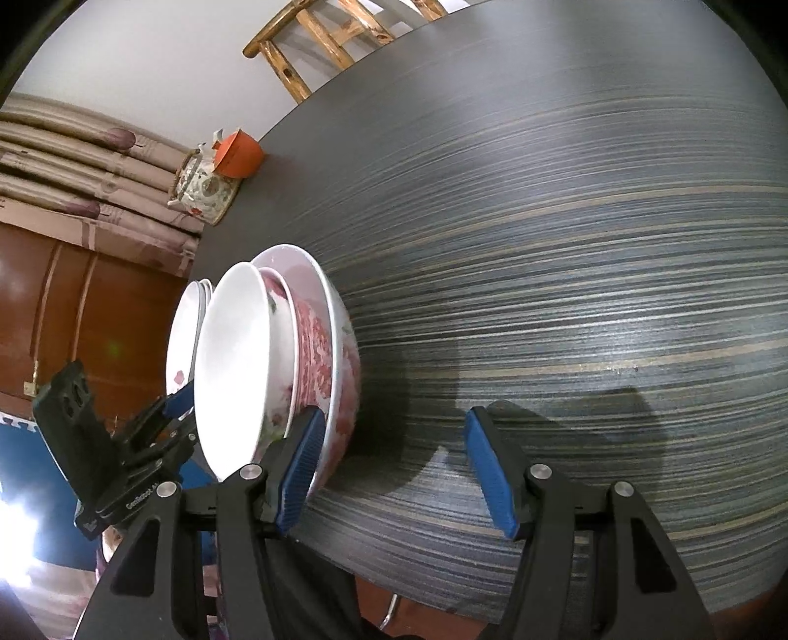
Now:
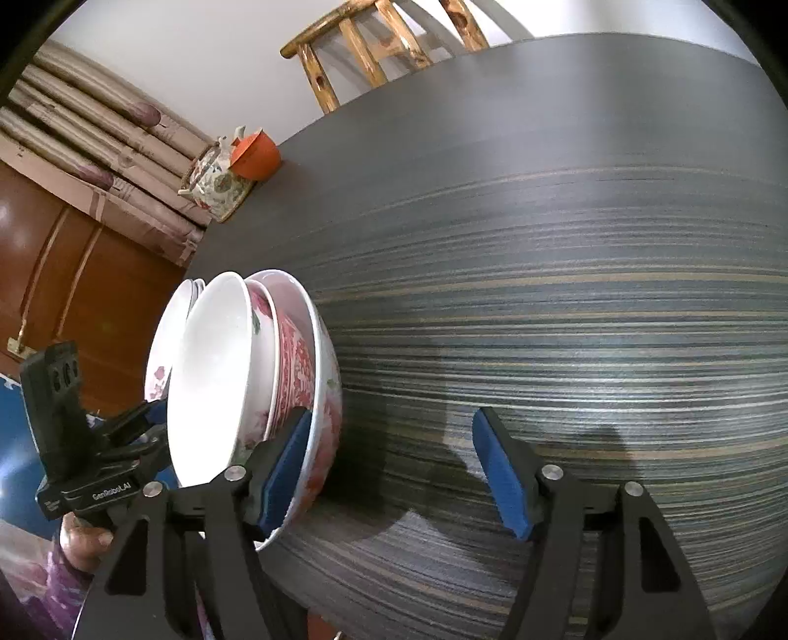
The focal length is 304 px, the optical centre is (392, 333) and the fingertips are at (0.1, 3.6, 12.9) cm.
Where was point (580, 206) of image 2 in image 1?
[554, 144]
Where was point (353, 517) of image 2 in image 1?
[382, 467]
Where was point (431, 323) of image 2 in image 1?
[434, 269]
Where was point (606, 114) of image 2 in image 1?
[570, 59]
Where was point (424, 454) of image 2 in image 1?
[443, 391]
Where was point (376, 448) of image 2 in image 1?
[397, 395]
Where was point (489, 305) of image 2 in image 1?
[487, 243]
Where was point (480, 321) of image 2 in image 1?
[480, 259]
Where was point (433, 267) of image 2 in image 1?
[428, 220]
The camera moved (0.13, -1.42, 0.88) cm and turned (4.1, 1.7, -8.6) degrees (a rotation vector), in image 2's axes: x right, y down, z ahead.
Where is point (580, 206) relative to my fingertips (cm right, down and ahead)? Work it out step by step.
In image 1: (554, 144)
Lens distortion: too large to triangulate
Estimated depth ≈ 12.7 cm
Right of the camera ≈ 9.8 cm
Down from the camera ≈ -6.7 cm
From the fingertips = (right, down, depth) − fingertips = (9.8, -6.7, 12.7) − (0.1, 3.6, 12.9) = (9.7, -10.3, -0.2) cm
Between the fingers? no
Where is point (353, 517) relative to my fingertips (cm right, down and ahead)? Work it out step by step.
In image 1: (382, 467)
Lens distortion: too large to triangulate
Estimated depth ≈ 13.5 cm
Right of the camera ≈ -2.0 cm
Down from the camera ≈ 9.5 cm
From the fingertips = (right, down, depth) − fingertips = (-2.0, 9.5, 13.5) − (0.1, 3.6, 12.9) = (-2.1, 5.9, 0.6) cm
Between the fingers? no
